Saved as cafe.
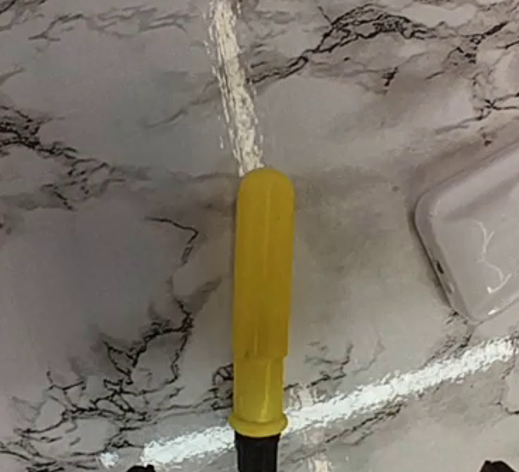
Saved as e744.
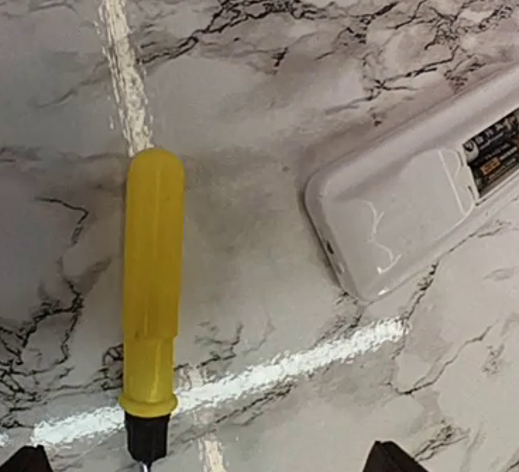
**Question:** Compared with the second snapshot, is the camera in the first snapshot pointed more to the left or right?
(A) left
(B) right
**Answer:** (A)

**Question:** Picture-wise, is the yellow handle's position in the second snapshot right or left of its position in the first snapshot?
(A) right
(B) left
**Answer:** (B)

